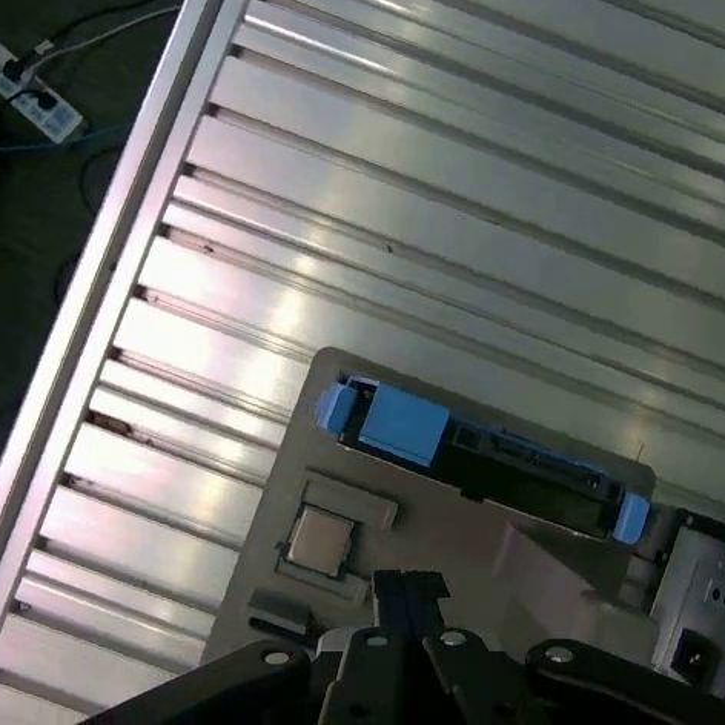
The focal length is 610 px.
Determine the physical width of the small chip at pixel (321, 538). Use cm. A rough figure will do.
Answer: 3 centimetres
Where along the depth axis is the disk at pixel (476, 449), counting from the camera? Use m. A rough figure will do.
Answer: 0.21 metres
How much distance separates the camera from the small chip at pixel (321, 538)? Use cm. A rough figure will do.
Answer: 34 centimetres
